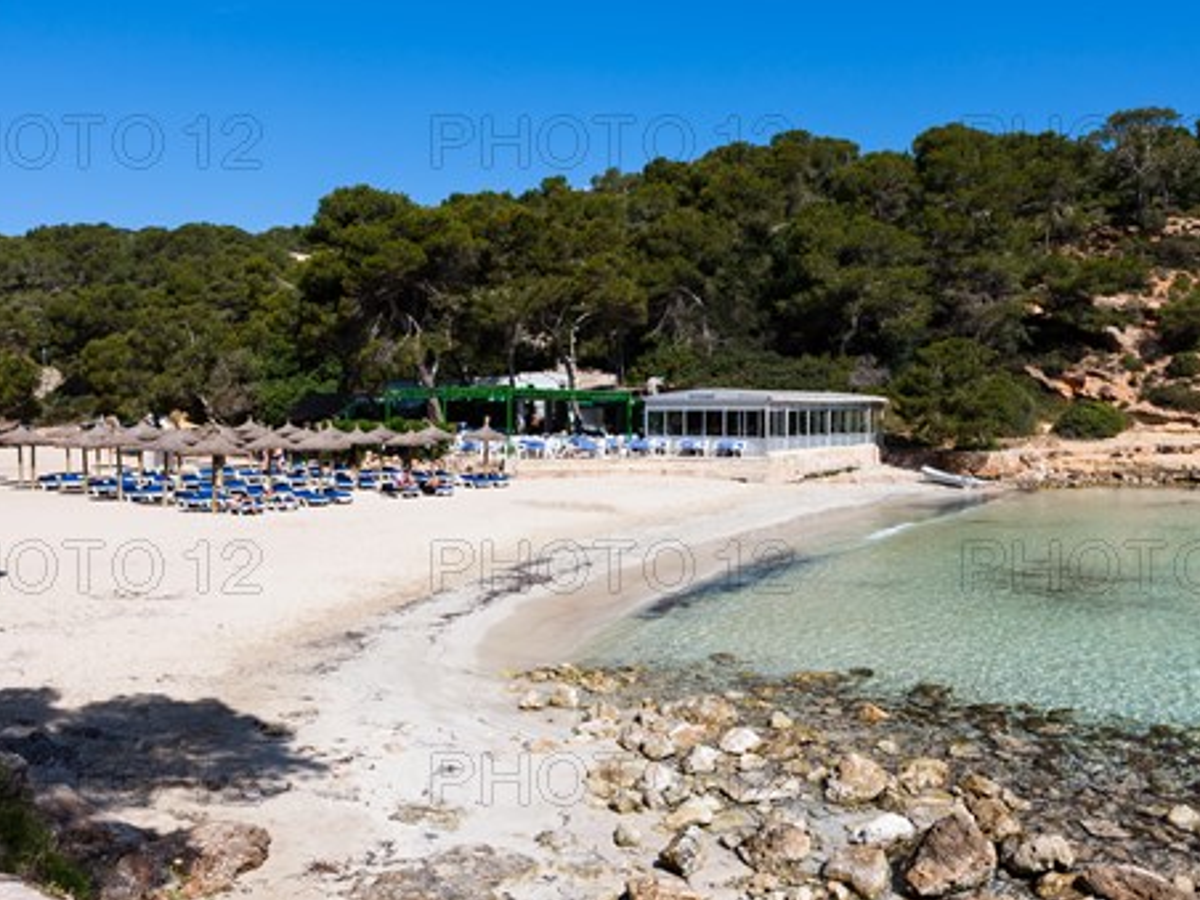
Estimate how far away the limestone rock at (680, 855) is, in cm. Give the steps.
Edge pixels: (701, 828), (668, 872)
True span ≈ 33.1 cm
Span in the image = √((701 - 668)² + (872 - 828)²) = 55 px
Focal length ≈ 970 px
Depth = focal length × true span / span in the image = 970 × 33.1 / 55 = 583.8 cm
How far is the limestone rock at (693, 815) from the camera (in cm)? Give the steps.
Edge pixels: (667, 816), (721, 807)
True span ≈ 36.9 cm
Span in the image = √((721 - 667)² + (816 - 807)²) = 55 px
Depth = focal length × true span / span in the image = 970 × 36.9 / 55 = 650.8 cm
